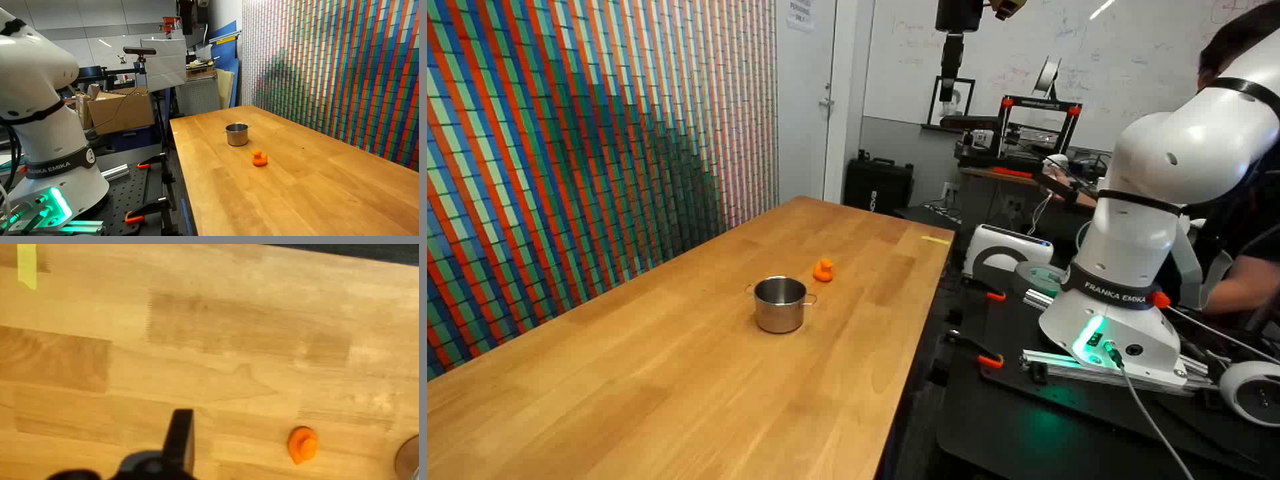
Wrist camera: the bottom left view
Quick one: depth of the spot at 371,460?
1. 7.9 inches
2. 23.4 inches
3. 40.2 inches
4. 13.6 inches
2
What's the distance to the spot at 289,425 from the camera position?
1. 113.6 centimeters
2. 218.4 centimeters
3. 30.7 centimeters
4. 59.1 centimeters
4
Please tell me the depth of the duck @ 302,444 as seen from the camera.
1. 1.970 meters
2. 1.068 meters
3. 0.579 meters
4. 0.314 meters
3
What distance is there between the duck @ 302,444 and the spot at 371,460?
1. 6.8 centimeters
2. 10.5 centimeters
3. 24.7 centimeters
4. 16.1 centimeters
2
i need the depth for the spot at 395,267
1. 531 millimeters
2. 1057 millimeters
1
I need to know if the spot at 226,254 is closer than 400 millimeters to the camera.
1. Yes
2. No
2
